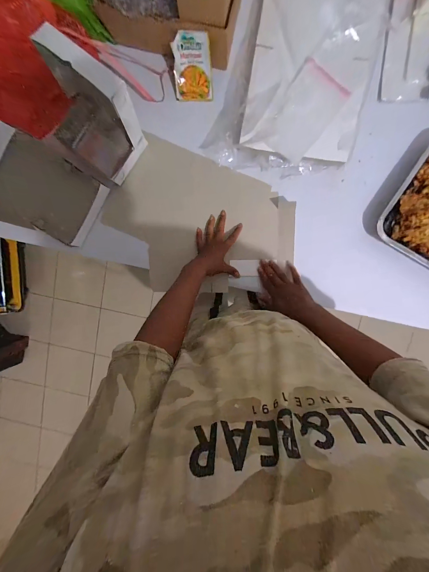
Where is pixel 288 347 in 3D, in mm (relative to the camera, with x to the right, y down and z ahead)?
(91, 76, 280)

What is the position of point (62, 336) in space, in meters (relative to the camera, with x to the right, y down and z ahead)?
(-0.926, 0.311, 1.376)

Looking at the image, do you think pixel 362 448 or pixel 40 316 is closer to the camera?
pixel 362 448

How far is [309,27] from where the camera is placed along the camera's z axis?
438mm

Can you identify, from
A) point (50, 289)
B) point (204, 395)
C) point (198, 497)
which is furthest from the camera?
point (50, 289)

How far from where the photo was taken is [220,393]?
0.206m

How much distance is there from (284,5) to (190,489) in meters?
0.730

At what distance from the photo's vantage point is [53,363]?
1392 mm

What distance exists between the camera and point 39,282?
4.191ft

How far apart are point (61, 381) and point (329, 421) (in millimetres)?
1730

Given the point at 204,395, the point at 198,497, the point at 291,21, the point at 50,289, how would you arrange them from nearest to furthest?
the point at 198,497 < the point at 204,395 < the point at 291,21 < the point at 50,289

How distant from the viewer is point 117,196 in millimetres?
538

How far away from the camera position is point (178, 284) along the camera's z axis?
1.449 feet

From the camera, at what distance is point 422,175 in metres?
0.489

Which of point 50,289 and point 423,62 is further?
point 50,289

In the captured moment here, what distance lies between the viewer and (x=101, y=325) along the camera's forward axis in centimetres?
133.5

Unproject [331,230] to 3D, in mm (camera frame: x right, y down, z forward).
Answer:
(297, -140, 572)

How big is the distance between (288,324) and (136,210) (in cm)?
43.3

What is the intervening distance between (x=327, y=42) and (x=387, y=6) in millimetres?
125

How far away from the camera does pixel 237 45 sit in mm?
482

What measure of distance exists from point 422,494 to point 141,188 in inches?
23.94

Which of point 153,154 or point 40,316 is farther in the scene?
point 40,316

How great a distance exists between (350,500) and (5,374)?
68.10 inches
